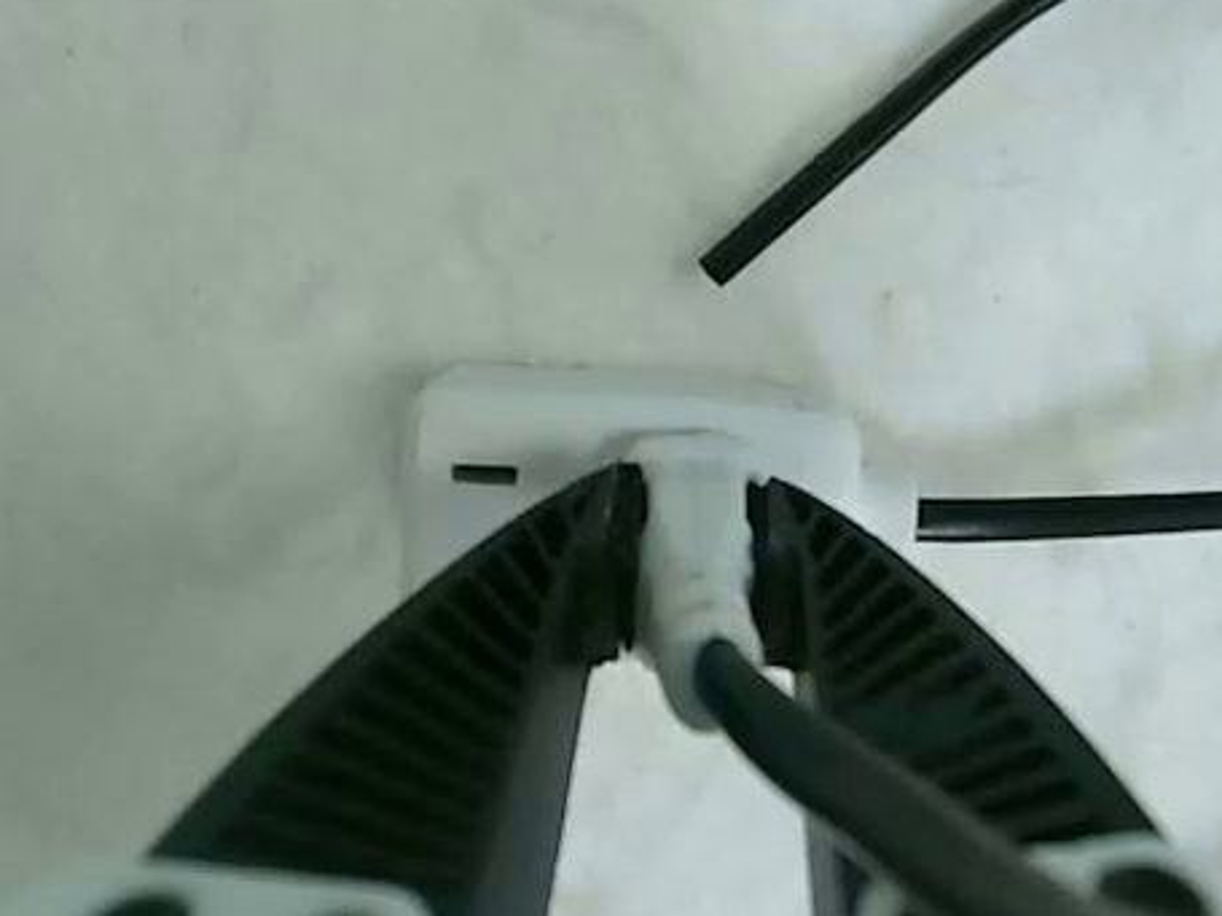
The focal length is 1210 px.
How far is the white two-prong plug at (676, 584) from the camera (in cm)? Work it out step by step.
Real size ≈ 1.2 cm
Edge pixels: (636, 587), (749, 580)
Size in pixels = √((749 - 636)² + (587 - 580)²) = 113 px
Depth = focal length × real size / size in pixels = 1210 × 1.2 / 113 = 12.8 cm
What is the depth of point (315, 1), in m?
0.14
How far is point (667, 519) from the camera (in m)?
0.13
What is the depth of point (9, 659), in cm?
17.0
